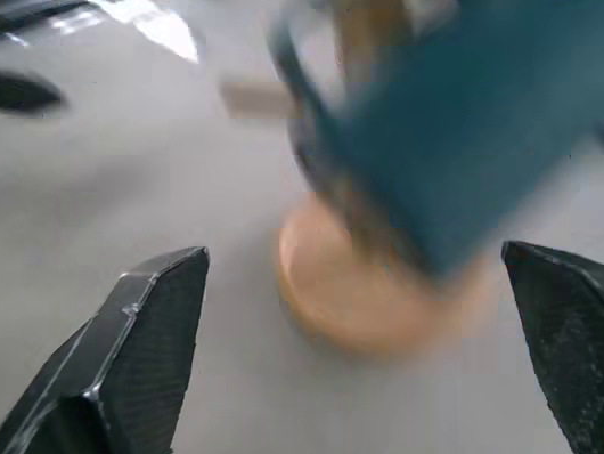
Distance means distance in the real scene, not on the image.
Could you work out the distance between point (x=537, y=298) and point (x=592, y=448)? Roughly is fine.
It's about 3cm.
Could you work out the distance between point (x=530, y=261) and point (x=323, y=337)? Roughly is fine.
It's about 18cm.
Could you work out the distance between point (x=579, y=388) and point (x=544, y=275)? Roughly is fine.
It's about 2cm.
